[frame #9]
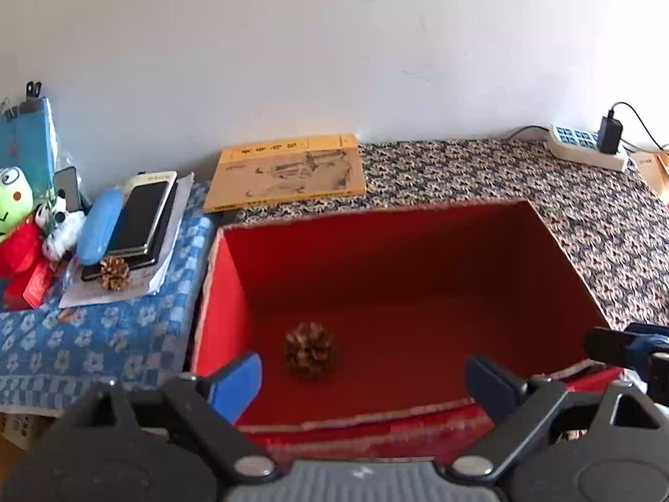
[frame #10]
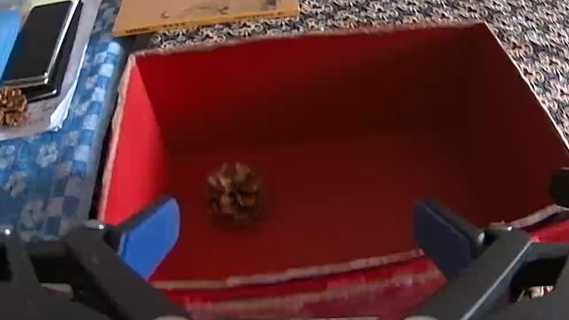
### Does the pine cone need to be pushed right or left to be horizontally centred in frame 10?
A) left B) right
B

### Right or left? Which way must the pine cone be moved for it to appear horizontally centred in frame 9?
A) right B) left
A

